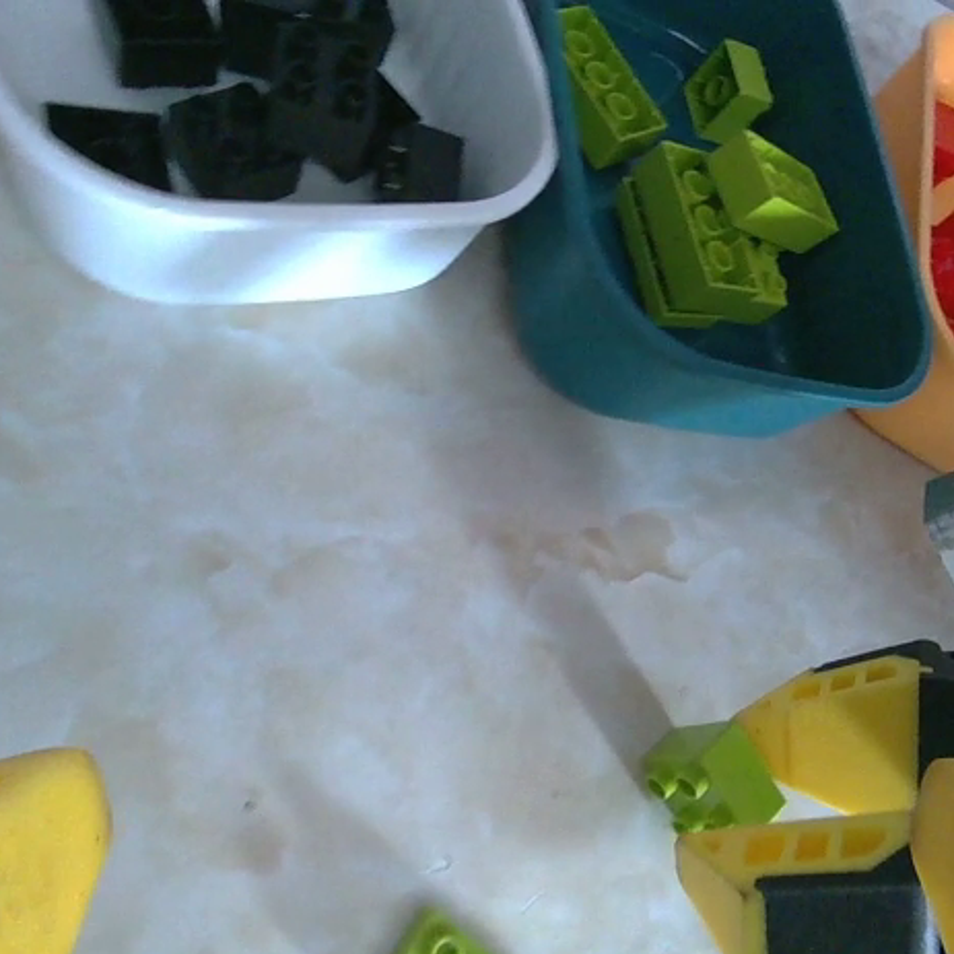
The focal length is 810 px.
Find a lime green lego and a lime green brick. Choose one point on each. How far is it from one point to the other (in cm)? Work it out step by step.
Lime green lego: at (771, 194), depth ~ 30.2 cm
Lime green brick: at (720, 273), depth ~ 31.0 cm
Gap across the image ~ 3.2 cm
Depth gap = 31.0 - 30.2 = 0.8 cm
Straight-line distance = sqrt(gap across the image**2 + depth gap**2) = sqrt(3.2**2 + 0.8**2) = 3.3 cm
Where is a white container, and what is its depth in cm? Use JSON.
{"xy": [464, 56], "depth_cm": 28.6}
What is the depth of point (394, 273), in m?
0.259
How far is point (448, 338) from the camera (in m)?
0.292
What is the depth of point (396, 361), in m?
0.280
